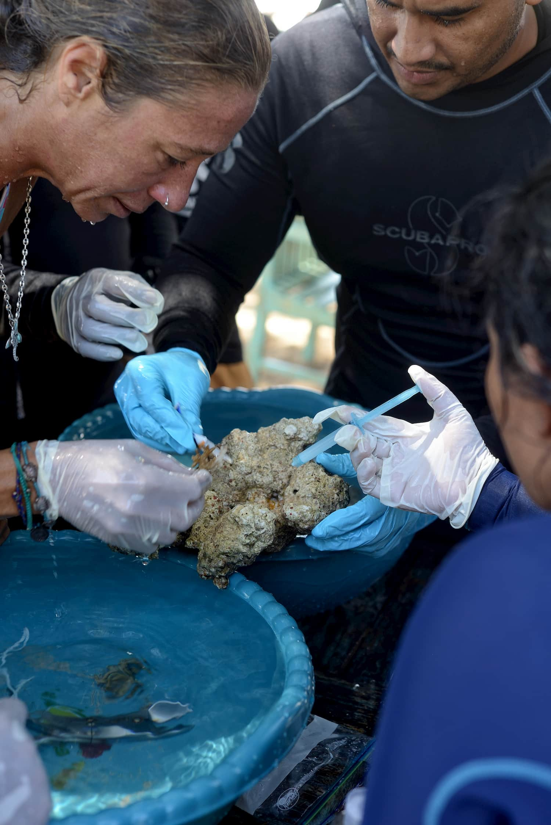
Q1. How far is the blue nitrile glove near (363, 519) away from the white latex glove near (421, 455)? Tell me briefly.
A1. 9.3 centimeters or so.

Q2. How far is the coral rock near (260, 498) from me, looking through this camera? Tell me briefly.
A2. The camera is 115.5 centimeters from the coral rock near (260, 498).

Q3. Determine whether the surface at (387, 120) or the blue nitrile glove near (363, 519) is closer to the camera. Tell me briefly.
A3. The blue nitrile glove near (363, 519) is closer to the camera.

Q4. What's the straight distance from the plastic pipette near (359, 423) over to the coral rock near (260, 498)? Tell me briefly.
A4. Approximately 12.9 centimeters.

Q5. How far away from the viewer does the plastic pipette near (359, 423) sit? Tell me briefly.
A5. 115.0 centimeters.

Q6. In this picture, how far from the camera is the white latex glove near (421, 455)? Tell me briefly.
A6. It's 112.1 centimeters away.

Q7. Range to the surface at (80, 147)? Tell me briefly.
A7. It's roughly 105.6 centimeters from the lens.

